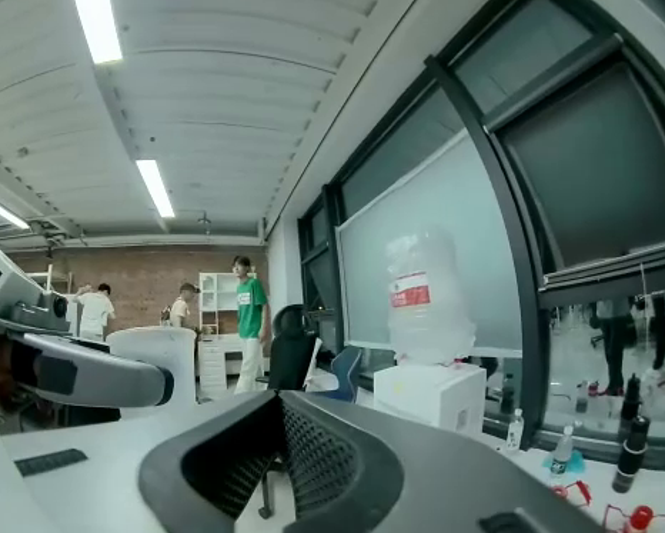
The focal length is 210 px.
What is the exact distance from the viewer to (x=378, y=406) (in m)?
0.718

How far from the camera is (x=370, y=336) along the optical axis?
1.907 m

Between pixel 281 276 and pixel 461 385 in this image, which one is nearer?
pixel 461 385

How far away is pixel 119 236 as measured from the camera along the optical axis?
2.505m

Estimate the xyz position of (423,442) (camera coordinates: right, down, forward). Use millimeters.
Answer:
(32, 54, 56)

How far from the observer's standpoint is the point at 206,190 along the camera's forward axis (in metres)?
2.573

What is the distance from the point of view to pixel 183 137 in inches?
65.52

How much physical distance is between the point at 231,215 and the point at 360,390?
3.203 meters

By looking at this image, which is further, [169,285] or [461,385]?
[169,285]

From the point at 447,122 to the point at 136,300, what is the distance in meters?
4.430

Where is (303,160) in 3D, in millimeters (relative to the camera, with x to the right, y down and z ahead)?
(-286, -1171, 2281)

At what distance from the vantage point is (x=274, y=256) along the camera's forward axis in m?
3.565

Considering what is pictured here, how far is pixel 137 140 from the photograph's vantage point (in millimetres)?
1448

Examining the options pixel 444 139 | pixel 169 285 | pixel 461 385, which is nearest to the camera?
pixel 461 385

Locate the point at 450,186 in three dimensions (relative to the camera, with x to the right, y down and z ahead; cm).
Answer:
(71.9, -48.3, 125.8)

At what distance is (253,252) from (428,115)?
333.6 centimetres

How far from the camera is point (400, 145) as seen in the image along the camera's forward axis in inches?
66.98

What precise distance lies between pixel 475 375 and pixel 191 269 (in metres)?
3.850

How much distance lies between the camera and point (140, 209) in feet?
7.816

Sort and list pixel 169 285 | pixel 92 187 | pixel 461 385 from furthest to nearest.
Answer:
pixel 169 285, pixel 92 187, pixel 461 385

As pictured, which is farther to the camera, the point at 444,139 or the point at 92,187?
the point at 92,187

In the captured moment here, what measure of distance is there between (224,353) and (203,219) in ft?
7.126

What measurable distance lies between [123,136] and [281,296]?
2791mm
